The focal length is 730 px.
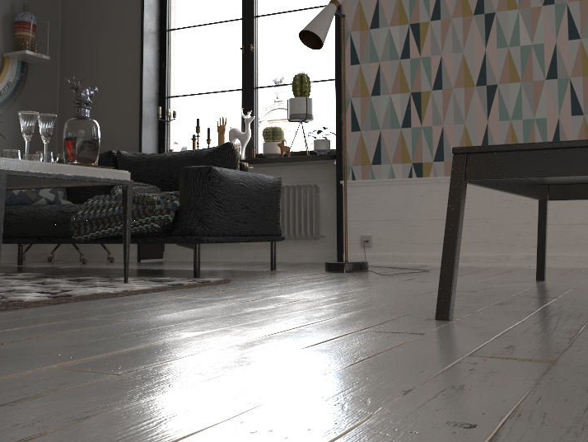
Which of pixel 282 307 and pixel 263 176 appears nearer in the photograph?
pixel 282 307

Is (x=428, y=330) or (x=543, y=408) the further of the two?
(x=428, y=330)

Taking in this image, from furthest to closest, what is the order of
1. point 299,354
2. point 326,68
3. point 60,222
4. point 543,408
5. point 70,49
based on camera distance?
1. point 326,68
2. point 70,49
3. point 60,222
4. point 299,354
5. point 543,408

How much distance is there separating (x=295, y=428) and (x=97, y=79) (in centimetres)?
587

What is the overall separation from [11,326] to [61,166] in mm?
1140

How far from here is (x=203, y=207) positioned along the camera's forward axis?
3816 mm

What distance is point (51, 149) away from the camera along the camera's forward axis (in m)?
6.45

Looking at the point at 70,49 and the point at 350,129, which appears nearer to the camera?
the point at 350,129

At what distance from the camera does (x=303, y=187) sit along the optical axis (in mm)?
5584

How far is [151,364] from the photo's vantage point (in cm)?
132

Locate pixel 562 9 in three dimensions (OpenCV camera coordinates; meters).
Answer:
(1.72, -1.35, 4.54)

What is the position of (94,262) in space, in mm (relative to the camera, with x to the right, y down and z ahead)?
(-1611, 331, 5977)

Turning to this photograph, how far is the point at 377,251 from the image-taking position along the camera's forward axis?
16.7ft

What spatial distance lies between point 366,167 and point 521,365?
3.92 metres

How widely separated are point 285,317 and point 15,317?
2.54ft

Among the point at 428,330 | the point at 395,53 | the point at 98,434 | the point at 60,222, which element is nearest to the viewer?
the point at 98,434

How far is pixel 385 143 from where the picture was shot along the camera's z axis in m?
5.08

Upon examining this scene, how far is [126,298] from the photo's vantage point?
2.66 metres

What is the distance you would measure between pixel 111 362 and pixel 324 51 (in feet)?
129

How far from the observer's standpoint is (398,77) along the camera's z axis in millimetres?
5040

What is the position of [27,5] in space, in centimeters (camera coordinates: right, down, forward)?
(-223, -180, 603)

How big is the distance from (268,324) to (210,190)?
204 centimetres

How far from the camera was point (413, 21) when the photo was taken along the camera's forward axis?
16.4ft
